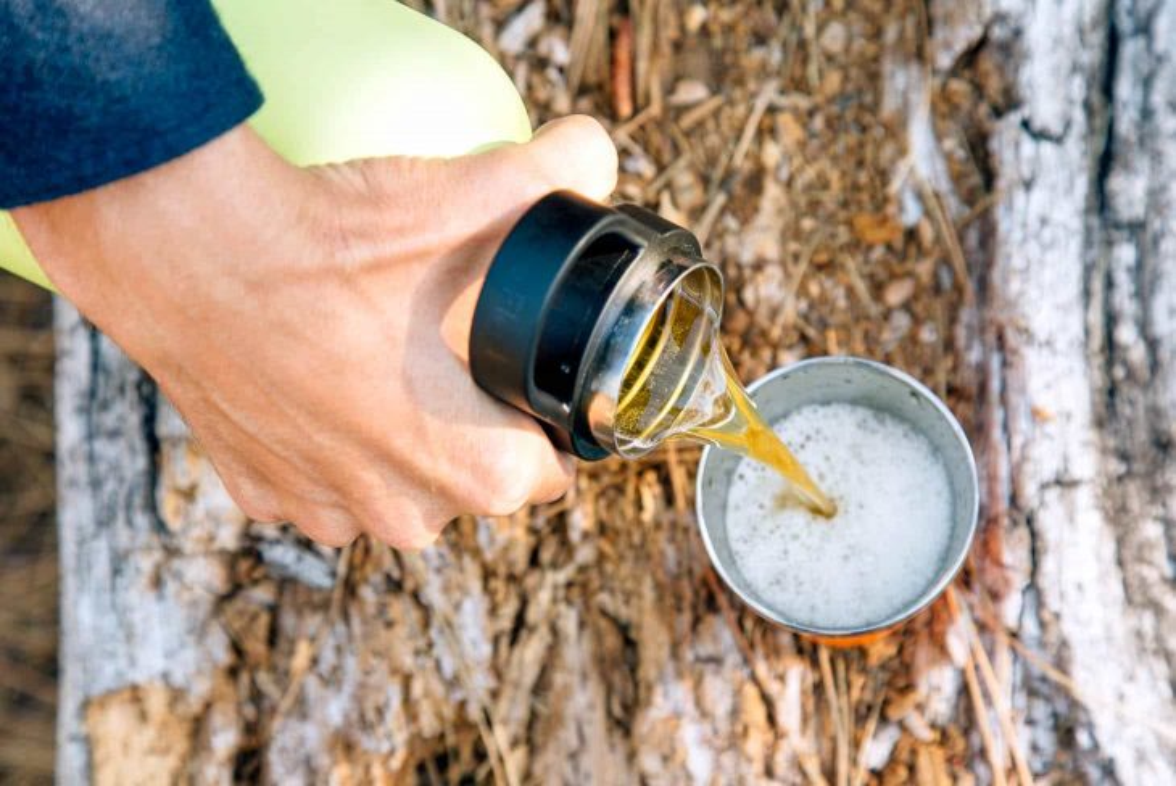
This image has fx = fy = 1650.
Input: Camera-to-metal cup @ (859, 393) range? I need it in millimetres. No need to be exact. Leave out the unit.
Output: 566
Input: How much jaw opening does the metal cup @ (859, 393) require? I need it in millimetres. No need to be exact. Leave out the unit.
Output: 92
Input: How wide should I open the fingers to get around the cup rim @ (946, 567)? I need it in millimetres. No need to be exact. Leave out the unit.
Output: 85
